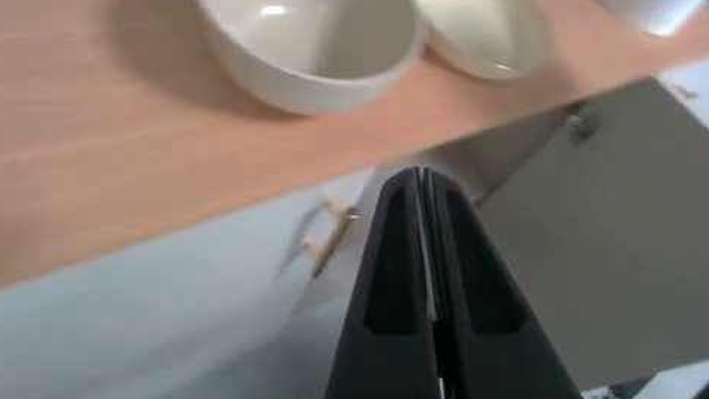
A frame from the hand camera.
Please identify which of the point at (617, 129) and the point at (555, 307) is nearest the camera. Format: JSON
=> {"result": "point at (617, 129)"}
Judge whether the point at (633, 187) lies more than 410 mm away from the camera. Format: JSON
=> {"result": true}
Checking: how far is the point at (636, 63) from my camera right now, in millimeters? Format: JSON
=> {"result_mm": 522}
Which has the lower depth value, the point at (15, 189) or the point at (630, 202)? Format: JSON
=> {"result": "point at (15, 189)"}
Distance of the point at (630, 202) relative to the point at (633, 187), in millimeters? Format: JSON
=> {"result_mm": 25}
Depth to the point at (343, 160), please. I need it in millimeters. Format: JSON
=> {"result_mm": 313}
